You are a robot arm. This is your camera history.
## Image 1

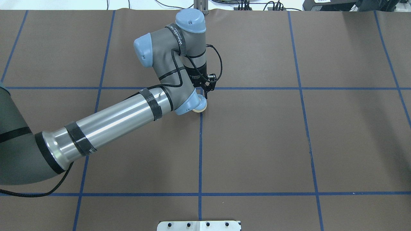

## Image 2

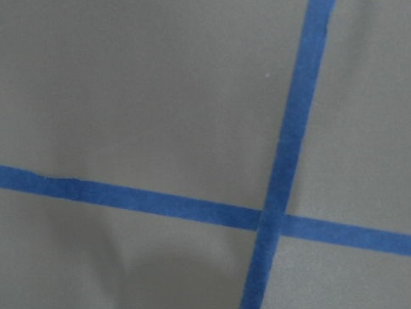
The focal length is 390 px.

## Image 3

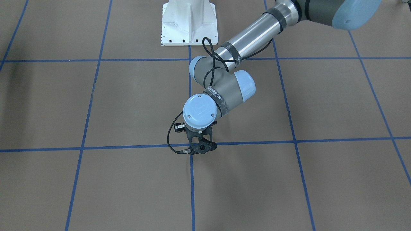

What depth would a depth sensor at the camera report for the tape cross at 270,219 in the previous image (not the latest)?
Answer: 16.8 centimetres, roughly.
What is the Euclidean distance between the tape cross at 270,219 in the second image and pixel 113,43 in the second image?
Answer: roughly 9.6 centimetres
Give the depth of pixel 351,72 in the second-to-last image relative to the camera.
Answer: 15.4 centimetres from the camera.
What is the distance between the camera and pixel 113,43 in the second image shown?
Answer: Maybe 14.9 centimetres.
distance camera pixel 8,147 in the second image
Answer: 15.7 centimetres or so.
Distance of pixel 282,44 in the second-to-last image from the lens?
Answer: 15.0 centimetres.
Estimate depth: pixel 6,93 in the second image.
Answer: 15.2 centimetres, roughly.
